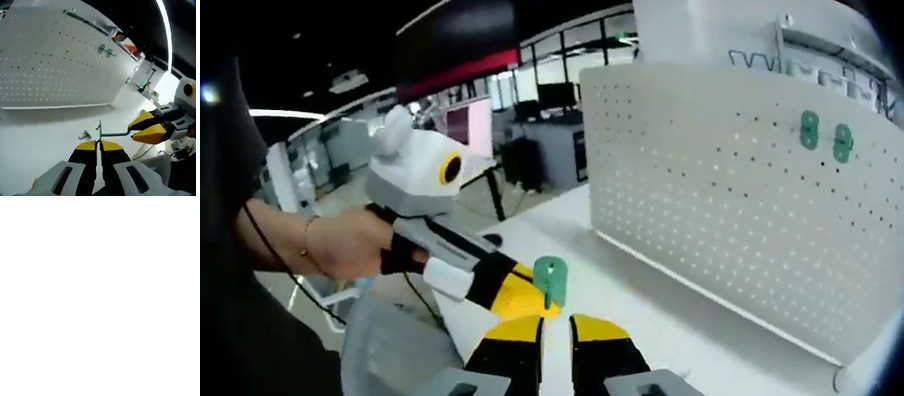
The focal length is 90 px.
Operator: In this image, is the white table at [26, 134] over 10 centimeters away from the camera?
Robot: yes
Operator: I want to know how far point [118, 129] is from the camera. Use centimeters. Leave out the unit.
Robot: 45.8
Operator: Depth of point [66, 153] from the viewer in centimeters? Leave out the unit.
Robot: 23.2
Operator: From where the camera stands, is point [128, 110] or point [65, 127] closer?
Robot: point [65, 127]
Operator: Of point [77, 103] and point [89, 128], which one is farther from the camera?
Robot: point [77, 103]
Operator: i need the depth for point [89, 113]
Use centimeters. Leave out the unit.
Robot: 46.6
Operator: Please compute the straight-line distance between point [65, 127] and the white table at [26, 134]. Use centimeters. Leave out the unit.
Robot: 16.1
